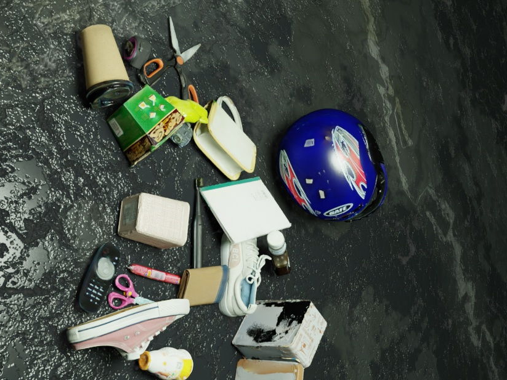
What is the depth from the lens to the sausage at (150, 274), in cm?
114.4
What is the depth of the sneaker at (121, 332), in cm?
103.5
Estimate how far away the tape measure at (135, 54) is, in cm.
114.3
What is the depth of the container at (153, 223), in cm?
110.6
